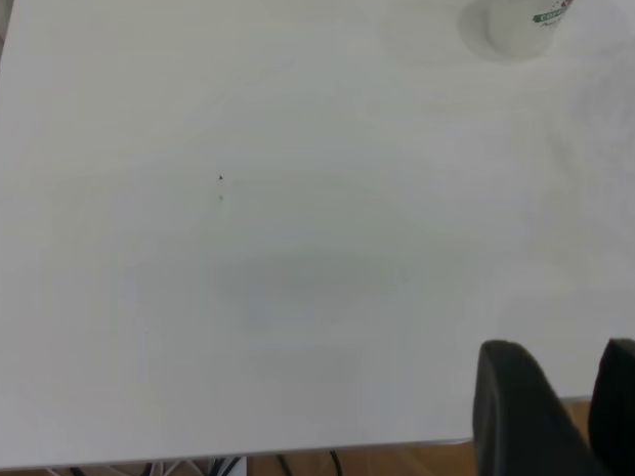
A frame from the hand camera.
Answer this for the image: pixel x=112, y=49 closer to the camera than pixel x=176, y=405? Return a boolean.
False
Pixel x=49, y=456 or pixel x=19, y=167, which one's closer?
Pixel x=49, y=456.
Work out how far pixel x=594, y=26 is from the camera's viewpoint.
0.631m.
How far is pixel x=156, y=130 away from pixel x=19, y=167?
0.126m.
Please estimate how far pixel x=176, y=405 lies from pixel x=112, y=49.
0.371m.
